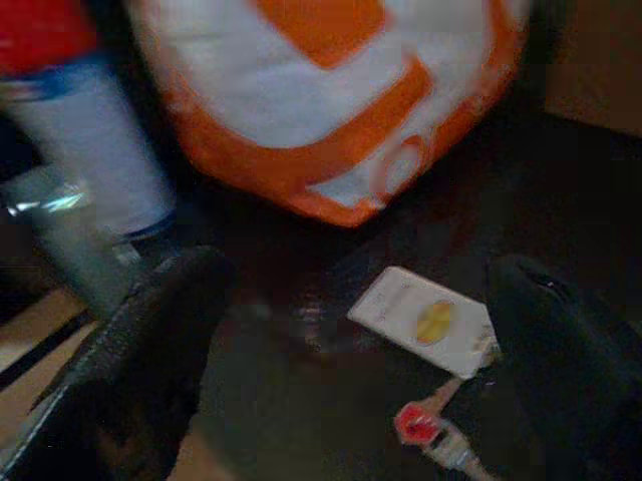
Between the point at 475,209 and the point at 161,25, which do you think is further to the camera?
the point at 475,209

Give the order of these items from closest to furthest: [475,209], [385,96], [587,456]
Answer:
[587,456] → [385,96] → [475,209]

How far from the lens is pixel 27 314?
845mm

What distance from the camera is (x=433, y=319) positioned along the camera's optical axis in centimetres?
25.7

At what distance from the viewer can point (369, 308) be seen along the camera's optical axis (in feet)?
0.892

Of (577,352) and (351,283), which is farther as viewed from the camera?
(351,283)

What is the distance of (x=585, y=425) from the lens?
6.5 centimetres

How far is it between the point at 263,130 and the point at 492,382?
0.205 meters

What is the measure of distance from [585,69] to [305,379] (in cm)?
37.2

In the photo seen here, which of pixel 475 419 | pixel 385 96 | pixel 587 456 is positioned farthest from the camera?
pixel 385 96

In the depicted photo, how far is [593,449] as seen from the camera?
0.063 meters

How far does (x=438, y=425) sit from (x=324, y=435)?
2.51 inches

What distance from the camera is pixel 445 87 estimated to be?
0.297 meters

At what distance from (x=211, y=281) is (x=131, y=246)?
1.015 ft

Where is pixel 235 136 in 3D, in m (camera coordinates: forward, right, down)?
(0.265, -0.061, -0.075)

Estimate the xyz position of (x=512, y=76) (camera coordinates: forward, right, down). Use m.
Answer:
(0.373, 0.174, -0.164)

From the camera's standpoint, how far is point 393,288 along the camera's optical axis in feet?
0.919

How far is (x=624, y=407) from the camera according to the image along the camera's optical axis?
0.060 meters

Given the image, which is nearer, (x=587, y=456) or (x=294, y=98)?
(x=587, y=456)

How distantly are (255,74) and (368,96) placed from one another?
0.073 metres

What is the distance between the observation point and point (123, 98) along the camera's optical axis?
0.292 metres

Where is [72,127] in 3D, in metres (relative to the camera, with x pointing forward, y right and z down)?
(0.274, -0.176, -0.085)

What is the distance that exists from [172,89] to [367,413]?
24.8cm
